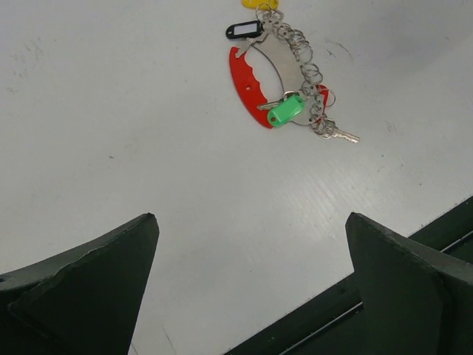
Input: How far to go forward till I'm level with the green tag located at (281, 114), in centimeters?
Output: 22 centimeters
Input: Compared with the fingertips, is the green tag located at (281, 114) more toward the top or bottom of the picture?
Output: top
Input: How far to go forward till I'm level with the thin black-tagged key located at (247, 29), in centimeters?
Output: 33 centimeters
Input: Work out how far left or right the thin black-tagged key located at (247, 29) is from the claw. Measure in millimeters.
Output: left by 13 millimeters
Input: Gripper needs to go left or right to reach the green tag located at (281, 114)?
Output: right
